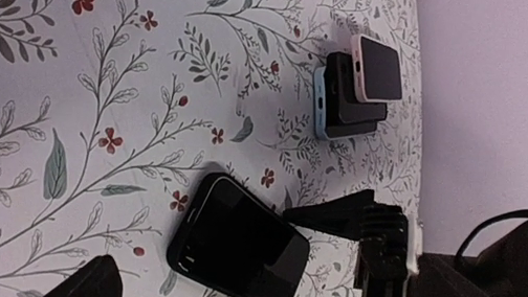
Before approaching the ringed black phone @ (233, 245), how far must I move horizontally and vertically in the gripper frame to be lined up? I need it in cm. The alignment correction needed for the ringed black phone @ (233, 245) in the end effector's frame is 2.3 cm left and 11.1 cm down.
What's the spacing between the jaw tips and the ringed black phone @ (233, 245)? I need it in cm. The fingertips are 15.8 cm from the ringed black phone @ (233, 245).
